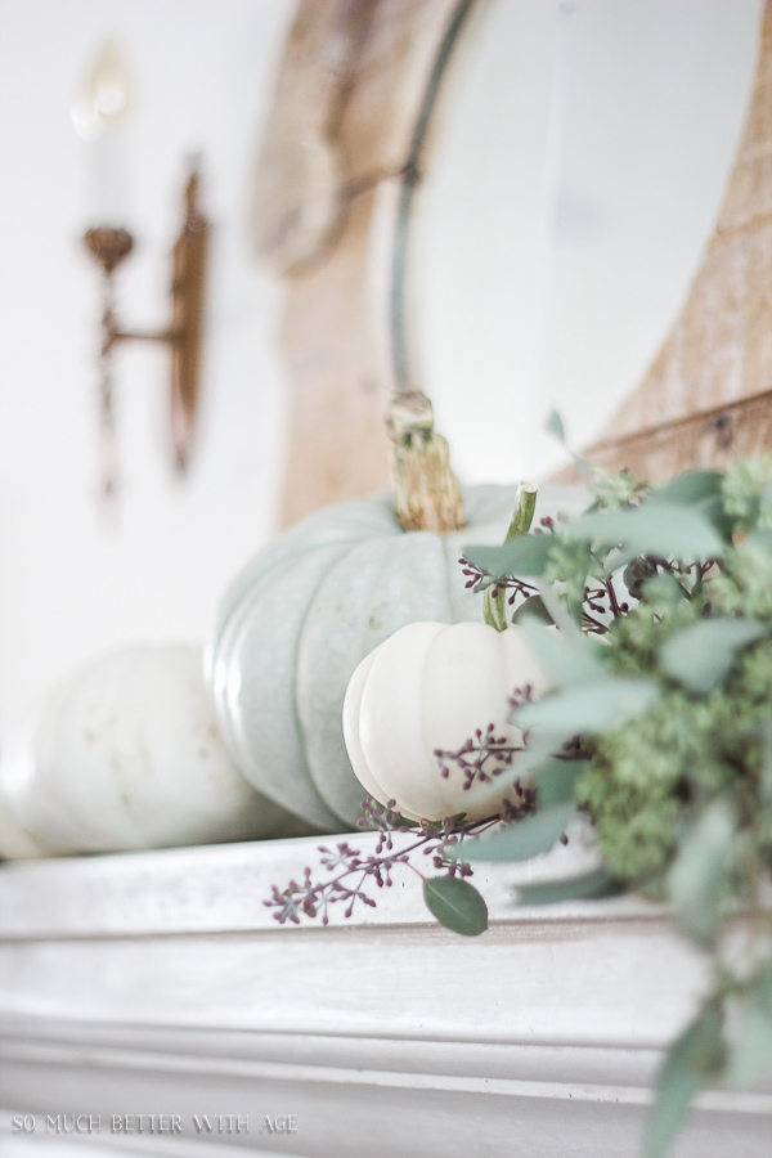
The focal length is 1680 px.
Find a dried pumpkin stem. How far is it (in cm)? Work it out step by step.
Pixel: (512, 533)
Opposite edges: (490, 625), (530, 483)
Span in pixels = √((530 − 490)² + (625 − 483)²) = 148 px
True span ≈ 6.8 cm
Depth = focal length × true span ÷ span in pixels = 1680 × 6.8 ÷ 148 = 77.2 cm
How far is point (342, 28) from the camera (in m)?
1.254
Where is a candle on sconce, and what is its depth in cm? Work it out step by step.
Pixel: (106, 135)
Opposite edges: (104, 44), (107, 225)
Span in pixels = √((107 − 104)² + (225 − 44)²) = 181 px
True span ≈ 16.1 cm
Depth = focal length × true span ÷ span in pixels = 1680 × 16.1 ÷ 181 = 149.4 cm
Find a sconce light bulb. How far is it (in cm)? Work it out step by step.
Pixel: (102, 95)
Opposite edges: (88, 139), (113, 40)
Span in pixels = √((113 − 88)² + (139 − 40)²) = 102 px
True span ≈ 8.9 cm
Depth = focal length × true span ÷ span in pixels = 1680 × 8.9 ÷ 102 = 146.6 cm
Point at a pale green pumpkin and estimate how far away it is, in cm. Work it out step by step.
Pixel: (332, 634)
Opposite edges: (237, 763), (484, 485)
Span in pixels = √((484 − 237)² + (763 − 485)²) = 372 px
True span ≈ 19.3 cm
Depth = focal length × true span ÷ span in pixels = 1680 × 19.3 ÷ 372 = 87.2 cm
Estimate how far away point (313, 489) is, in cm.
127.2
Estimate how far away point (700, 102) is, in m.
0.963
